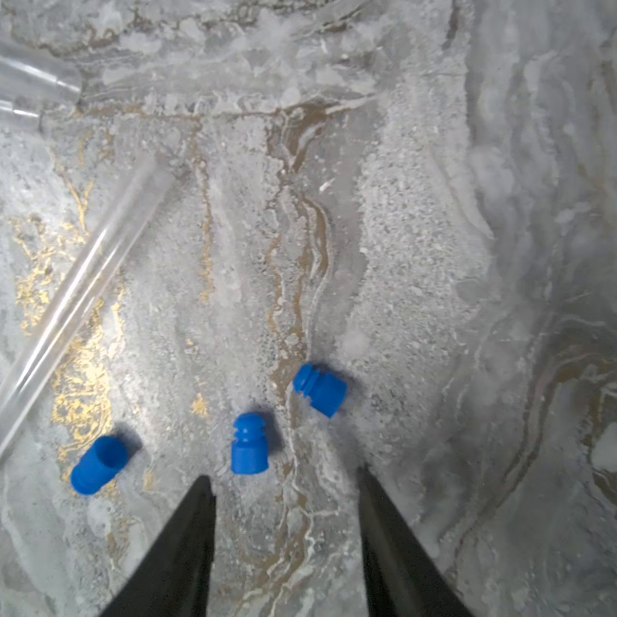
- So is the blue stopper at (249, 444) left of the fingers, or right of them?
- Left.
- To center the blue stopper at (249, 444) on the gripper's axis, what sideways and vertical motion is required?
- 0.018 metres to the left and 0.025 metres down.
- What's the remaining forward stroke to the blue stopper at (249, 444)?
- 0.040 metres.
